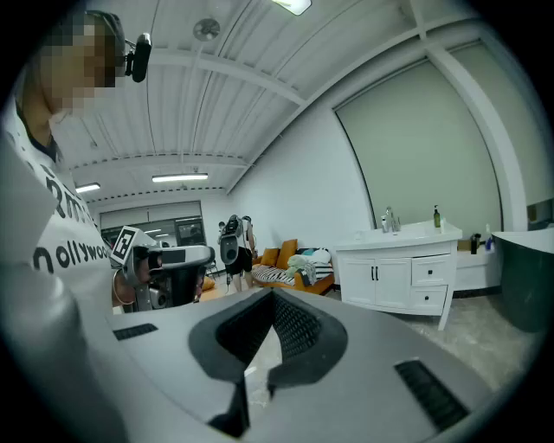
Prompt: Are the camera and the spot at (172,195) separated by more than 4.8 feet? Return a boolean.
Response: True

Prompt: Report the depth value at the spot at (267,272). Tell me briefly.
Response: Estimated at 6.6 feet.

Prompt: What's the depth of the spot at (252,161) in this frame? Tell me briefly.
Response: Estimated at 8.9 feet.

